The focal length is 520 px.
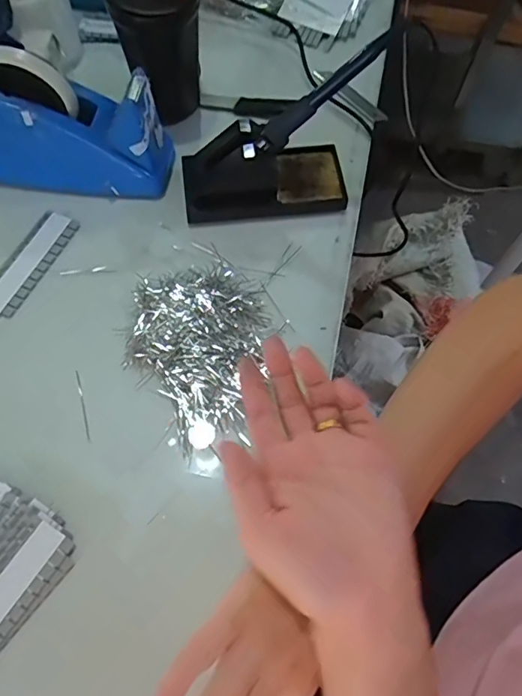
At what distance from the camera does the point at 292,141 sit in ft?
1.942

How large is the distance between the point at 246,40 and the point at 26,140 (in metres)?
0.327

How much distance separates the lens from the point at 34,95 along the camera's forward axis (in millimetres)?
461

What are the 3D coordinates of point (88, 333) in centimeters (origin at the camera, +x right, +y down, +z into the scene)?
(-15.3, -1.3, 46.4)

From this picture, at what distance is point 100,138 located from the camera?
1.584 feet

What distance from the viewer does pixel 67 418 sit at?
1.419 ft

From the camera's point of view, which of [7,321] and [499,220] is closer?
[7,321]

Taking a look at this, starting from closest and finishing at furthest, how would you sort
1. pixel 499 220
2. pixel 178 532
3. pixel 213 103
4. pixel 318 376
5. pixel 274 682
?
pixel 274 682
pixel 318 376
pixel 178 532
pixel 213 103
pixel 499 220

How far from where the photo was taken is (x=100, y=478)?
0.413m

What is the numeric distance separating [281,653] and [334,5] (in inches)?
26.98

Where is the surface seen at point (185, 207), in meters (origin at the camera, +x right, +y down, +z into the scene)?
(-0.074, -0.139, 0.513)

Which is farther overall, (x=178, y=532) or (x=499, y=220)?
(x=499, y=220)

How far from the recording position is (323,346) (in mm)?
473

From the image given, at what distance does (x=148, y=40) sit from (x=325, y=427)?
1.330 feet

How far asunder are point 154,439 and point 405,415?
202 millimetres

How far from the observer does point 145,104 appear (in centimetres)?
47.3

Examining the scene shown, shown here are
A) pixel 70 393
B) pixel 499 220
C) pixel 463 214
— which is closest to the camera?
pixel 70 393

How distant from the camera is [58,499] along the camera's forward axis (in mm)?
401

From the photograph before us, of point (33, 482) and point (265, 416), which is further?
point (33, 482)

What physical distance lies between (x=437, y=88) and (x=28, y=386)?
4.117ft

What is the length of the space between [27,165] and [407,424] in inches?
16.79

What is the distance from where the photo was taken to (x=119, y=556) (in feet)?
1.267

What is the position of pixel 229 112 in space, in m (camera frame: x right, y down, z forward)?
(-0.034, -0.261, 0.577)
